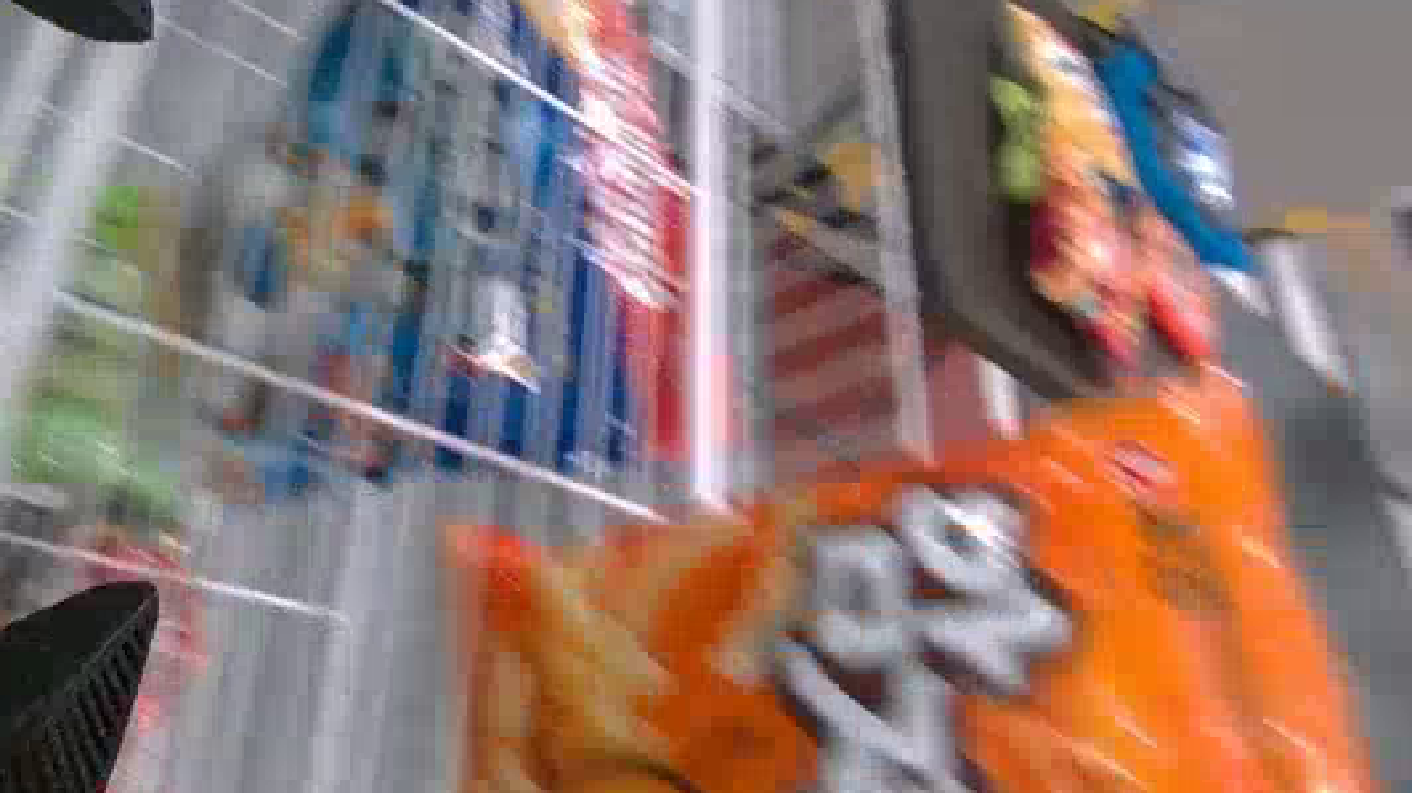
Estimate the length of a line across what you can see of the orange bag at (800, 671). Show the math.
True size ≈ 21.0 cm
Endpoints: (471, 679), (1328, 659)
Size in the image = √((1328 - 471)² + (679 - 659)²) = 857 px
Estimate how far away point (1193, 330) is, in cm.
133.6
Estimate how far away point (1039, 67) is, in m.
1.248
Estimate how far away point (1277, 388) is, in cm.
426.4
